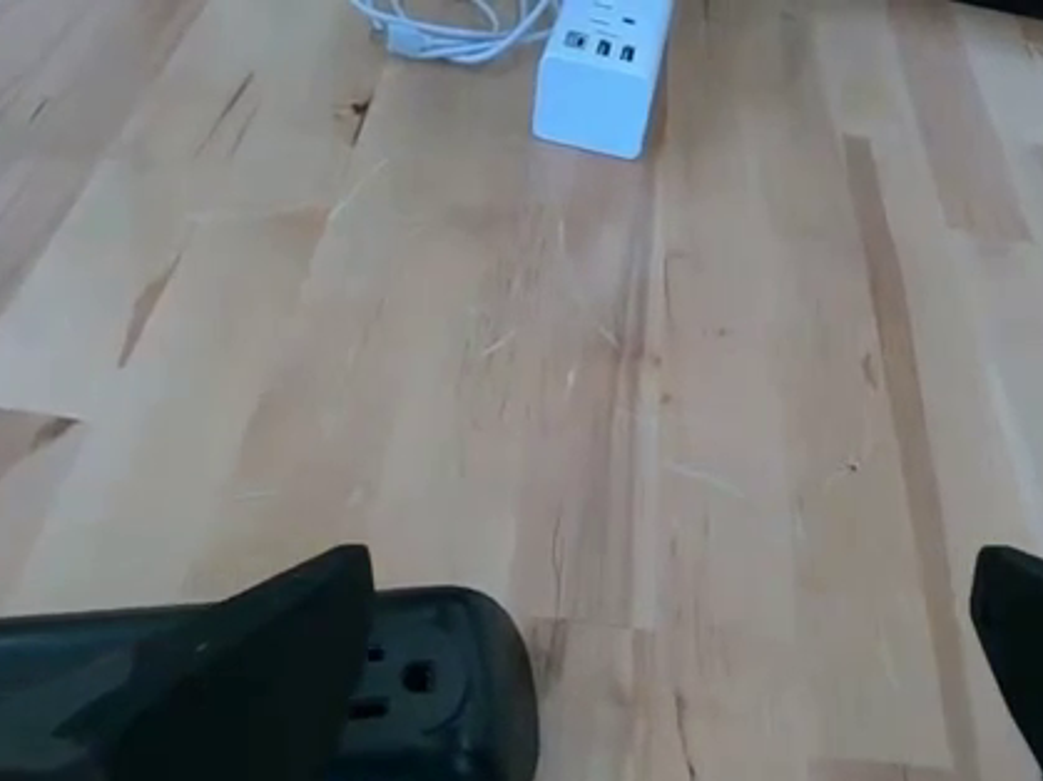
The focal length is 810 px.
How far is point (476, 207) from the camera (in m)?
0.323
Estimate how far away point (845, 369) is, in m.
0.306
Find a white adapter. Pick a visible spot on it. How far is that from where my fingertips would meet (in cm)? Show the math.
Where the fingertips would meet: at (681, 579), depth ≈ 10.9 cm
White adapter: at (598, 70), depth ≈ 32.5 cm
Ahead = object depth − fingertip depth = 32.5 − 10.9 = 21.6 cm
Right of the fingertips ≈ -1.2 cm
Down from the fingertips ≈ -16.8 cm
Distance = √(ahead² + right² + down²) = √(21.6² + (-1.2)² + (-16.8)²) = 27.4 cm
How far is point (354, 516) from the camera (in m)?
0.241
